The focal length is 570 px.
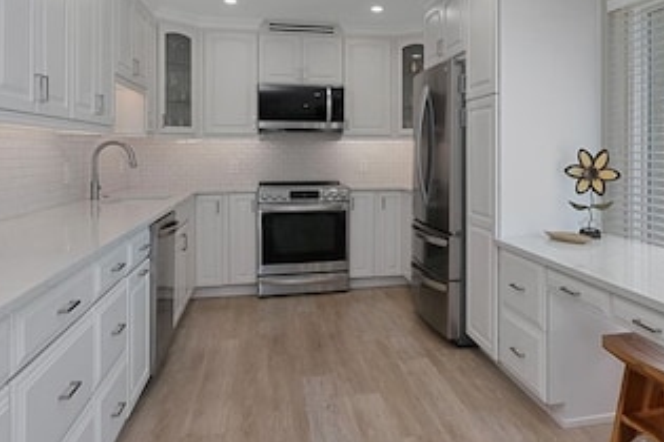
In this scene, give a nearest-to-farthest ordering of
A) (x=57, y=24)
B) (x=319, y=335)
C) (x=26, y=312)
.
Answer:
(x=26, y=312)
(x=57, y=24)
(x=319, y=335)

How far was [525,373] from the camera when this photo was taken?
2.77 meters

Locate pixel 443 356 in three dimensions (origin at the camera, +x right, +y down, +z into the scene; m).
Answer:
(0.72, 0.83, 3.57)

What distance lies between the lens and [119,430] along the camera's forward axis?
261 centimetres

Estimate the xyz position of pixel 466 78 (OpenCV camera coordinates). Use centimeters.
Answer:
(84, -88, 330)

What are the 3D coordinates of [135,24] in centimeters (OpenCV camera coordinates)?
(-136, -142, 410)

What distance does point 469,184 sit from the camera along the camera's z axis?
3.41m

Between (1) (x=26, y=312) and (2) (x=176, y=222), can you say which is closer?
(1) (x=26, y=312)

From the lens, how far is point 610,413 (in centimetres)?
266

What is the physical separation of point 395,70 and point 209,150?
1887 mm

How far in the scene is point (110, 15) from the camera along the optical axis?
3394 millimetres

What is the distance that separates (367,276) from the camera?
5.37m

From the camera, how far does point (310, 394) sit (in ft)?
10.3

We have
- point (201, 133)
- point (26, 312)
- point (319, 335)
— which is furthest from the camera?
point (201, 133)

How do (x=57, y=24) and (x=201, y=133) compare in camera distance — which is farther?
(x=201, y=133)

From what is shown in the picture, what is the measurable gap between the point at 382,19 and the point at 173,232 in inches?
107

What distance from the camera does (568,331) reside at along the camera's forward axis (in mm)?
2555

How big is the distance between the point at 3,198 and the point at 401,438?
2.22 meters

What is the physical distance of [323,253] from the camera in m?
5.17

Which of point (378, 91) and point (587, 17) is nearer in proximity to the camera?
point (587, 17)

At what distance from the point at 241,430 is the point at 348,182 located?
319cm

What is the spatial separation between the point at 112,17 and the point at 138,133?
121 centimetres

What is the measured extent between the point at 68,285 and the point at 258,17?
3.67 m
